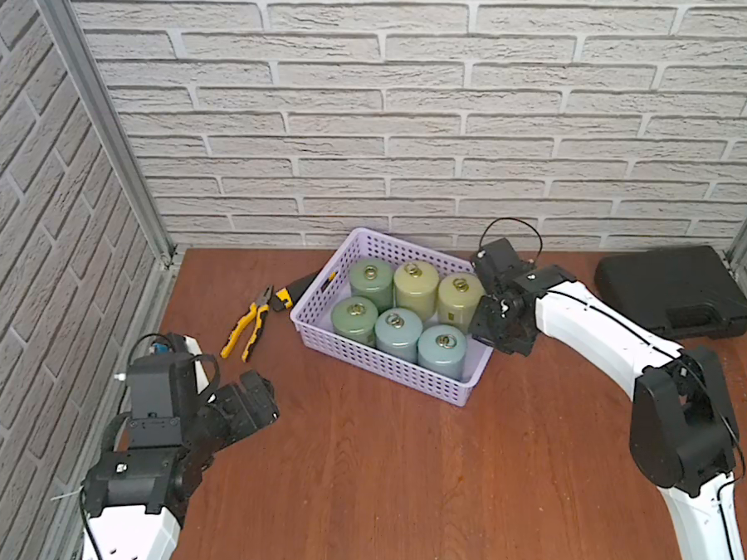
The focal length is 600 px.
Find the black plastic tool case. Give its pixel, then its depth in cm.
(687, 293), 108.9 cm
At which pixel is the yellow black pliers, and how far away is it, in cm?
(270, 300), 112.8 cm
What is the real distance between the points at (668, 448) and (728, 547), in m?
0.148
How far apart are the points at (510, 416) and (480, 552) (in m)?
0.229
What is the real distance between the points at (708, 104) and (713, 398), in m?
0.636
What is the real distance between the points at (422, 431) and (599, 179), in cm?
57.9
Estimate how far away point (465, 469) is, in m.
0.940
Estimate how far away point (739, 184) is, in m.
1.146
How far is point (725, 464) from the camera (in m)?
0.608
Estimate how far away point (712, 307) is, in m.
1.071
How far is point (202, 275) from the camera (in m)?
1.199
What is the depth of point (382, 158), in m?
1.105
